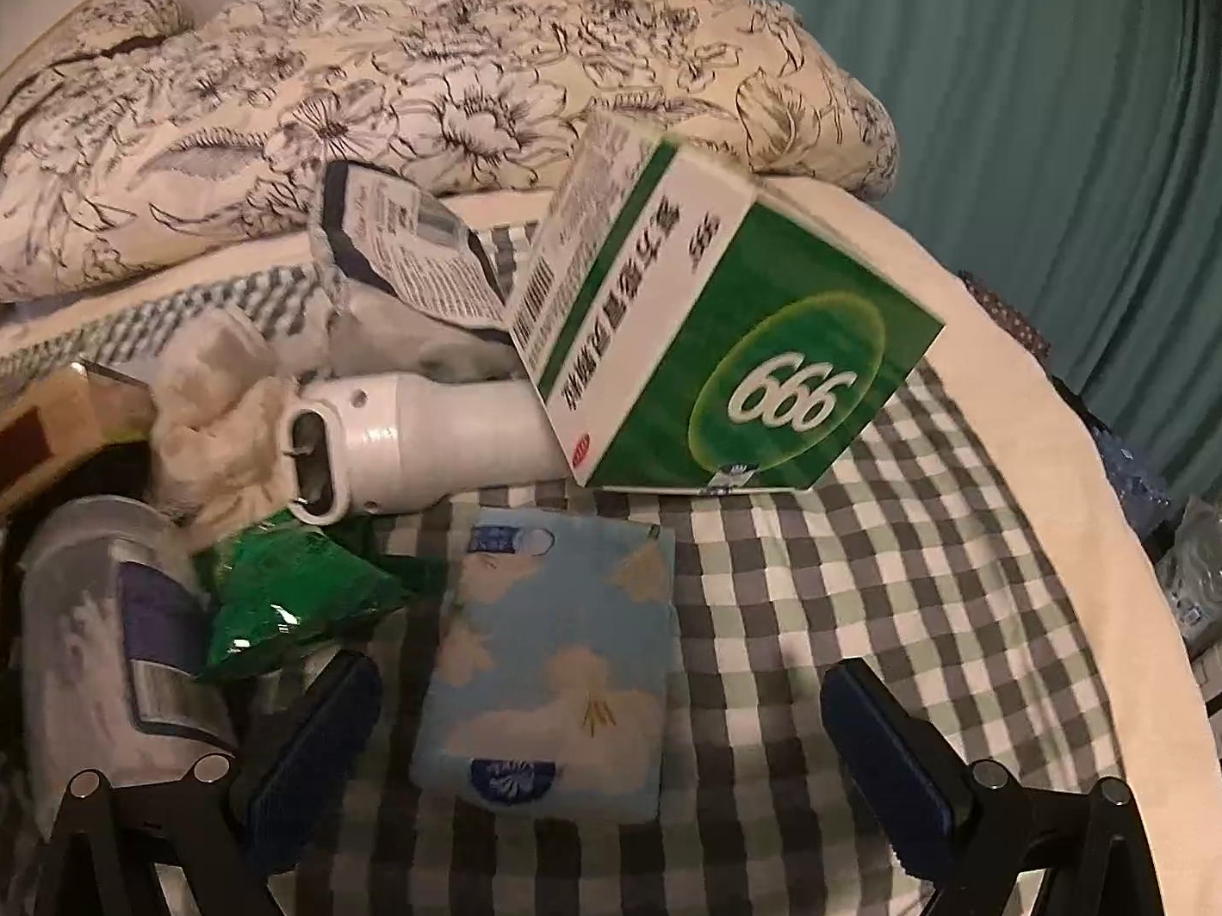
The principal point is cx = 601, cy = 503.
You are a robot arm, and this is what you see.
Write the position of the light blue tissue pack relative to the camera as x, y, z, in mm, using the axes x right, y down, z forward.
(-13, 44, 105)
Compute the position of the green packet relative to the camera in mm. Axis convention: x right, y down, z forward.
(-77, 20, 114)
